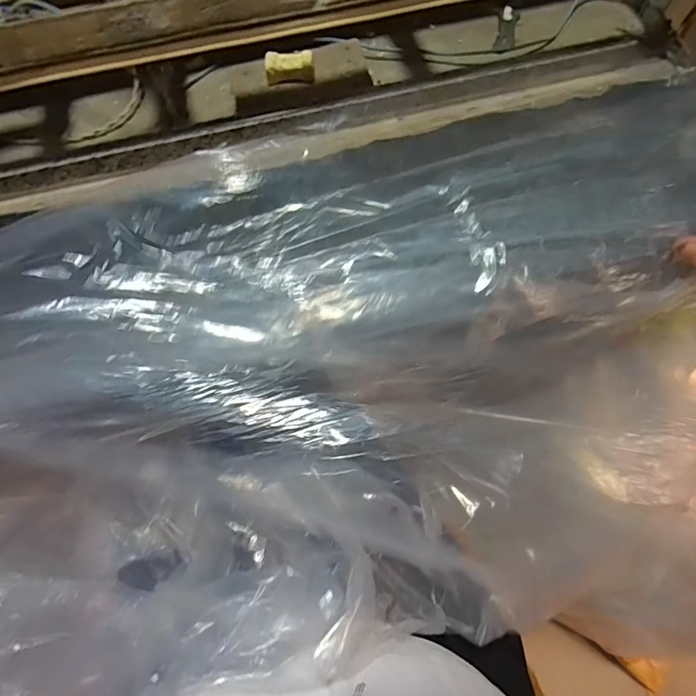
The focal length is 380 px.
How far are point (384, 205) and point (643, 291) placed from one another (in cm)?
25.9

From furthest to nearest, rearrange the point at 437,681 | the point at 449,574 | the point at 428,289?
the point at 449,574 > the point at 428,289 > the point at 437,681

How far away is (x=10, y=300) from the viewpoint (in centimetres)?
30.8

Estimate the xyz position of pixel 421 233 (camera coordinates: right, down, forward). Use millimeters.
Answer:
(70, -108, 363)

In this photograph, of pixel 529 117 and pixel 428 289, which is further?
pixel 529 117

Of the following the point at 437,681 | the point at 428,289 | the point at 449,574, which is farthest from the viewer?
the point at 449,574

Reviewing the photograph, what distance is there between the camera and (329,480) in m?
0.403

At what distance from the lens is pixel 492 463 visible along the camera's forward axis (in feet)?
1.424

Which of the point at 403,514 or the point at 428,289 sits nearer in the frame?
the point at 428,289

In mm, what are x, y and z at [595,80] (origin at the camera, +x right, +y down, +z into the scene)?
(266, -288, 412)

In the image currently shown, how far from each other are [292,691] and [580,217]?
465 mm

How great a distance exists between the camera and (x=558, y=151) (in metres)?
0.381

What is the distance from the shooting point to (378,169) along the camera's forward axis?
1.278 ft

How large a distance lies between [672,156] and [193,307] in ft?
1.513

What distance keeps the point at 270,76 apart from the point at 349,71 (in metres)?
0.084

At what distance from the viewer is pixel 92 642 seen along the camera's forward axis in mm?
350

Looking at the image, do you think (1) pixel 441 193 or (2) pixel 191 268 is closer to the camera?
(2) pixel 191 268

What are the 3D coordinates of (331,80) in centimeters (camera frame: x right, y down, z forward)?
(-1.8, -28.4, 40.6)

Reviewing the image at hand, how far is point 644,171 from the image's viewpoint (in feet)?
1.213

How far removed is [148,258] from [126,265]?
0.017 m

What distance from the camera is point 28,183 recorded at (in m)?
0.385

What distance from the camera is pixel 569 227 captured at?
14.26 inches

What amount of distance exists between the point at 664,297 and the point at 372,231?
11.02 inches
